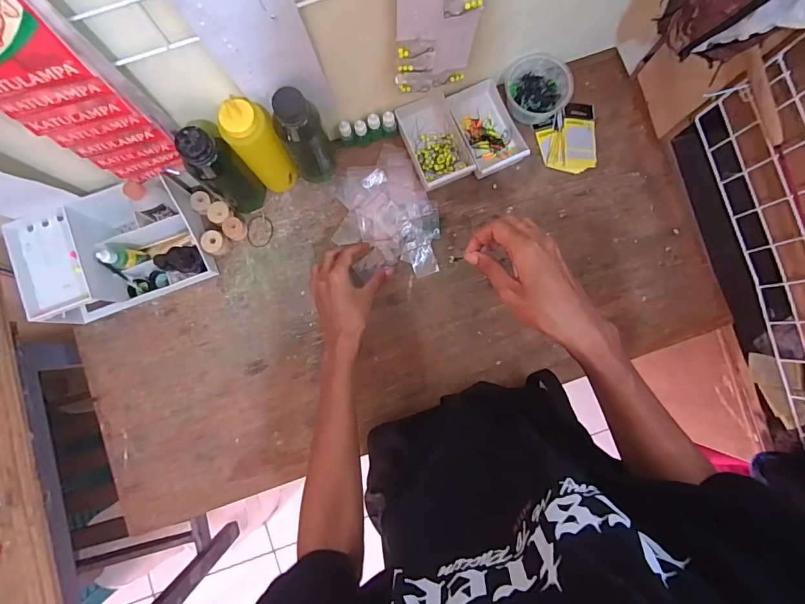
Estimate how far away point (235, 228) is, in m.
0.661
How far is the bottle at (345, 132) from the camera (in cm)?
67.6
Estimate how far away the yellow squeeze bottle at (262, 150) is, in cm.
59.9
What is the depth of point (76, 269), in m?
0.565
